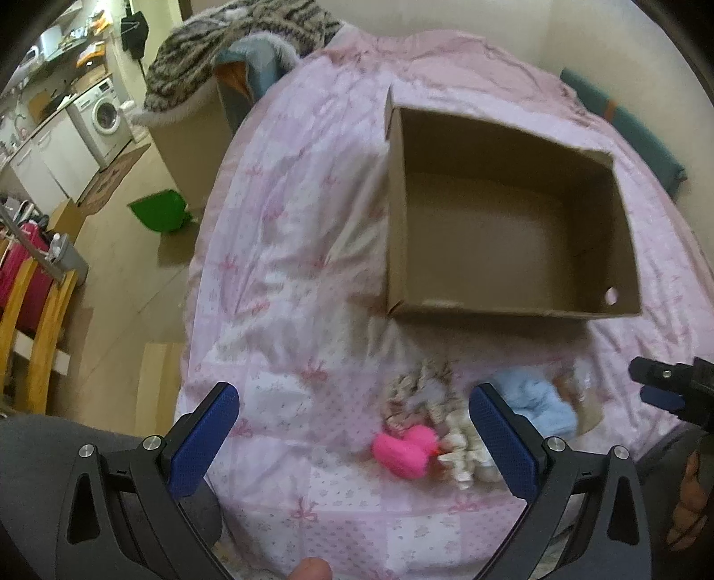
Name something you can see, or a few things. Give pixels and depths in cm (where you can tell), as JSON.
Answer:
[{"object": "patterned scrunchie", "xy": [415, 388], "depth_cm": 22.2}, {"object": "wooden chair", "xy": [50, 334]}, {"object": "washing machine", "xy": [105, 116]}, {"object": "green bin", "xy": [161, 210], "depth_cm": 82.8}, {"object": "pink bedspread", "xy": [290, 250], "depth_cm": 29.7}, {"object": "bright pink plush", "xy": [404, 451], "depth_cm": 17.6}]

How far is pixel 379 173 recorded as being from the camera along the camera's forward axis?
14.10 inches

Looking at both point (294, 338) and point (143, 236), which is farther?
point (143, 236)

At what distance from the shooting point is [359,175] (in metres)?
0.356

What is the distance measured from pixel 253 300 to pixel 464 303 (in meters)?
0.221

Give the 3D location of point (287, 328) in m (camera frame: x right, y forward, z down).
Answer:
(-0.060, 0.243, 0.023)

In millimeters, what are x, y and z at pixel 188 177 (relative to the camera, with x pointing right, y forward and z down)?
(-549, 726, -417)

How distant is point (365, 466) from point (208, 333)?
0.674ft

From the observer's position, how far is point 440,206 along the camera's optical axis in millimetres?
294

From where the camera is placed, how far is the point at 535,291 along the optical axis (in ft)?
0.887

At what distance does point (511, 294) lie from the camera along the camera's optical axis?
27.1 cm

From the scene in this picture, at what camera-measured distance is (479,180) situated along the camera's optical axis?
29.6 cm

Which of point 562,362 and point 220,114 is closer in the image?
point 562,362

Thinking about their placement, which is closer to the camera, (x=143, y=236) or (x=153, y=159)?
(x=143, y=236)

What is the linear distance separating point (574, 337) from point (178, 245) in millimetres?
1232

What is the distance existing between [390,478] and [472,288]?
204mm

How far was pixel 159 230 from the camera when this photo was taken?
921mm

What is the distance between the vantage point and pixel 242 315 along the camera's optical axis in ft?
0.895
